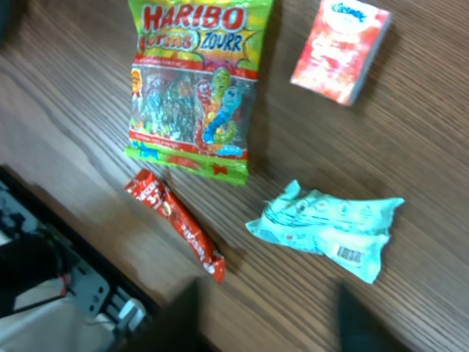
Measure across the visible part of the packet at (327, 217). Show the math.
True size ~ 10.1 cm
Edge pixels: (278, 197), (387, 241)
Size in pixels = sqrt((387 - 278)**2 + (241 - 197)**2) = 118 px
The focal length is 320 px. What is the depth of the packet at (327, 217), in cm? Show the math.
Depth = focal length * true size / size in pixels = 320 * 10.1 / 118 = 27.4 cm
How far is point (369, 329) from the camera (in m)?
0.063
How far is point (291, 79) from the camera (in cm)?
26.2
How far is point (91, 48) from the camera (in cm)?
35.1
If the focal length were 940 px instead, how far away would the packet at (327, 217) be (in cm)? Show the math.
Depth = focal length * true size / size in pixels = 940 * 10.1 / 118 = 80.5 cm
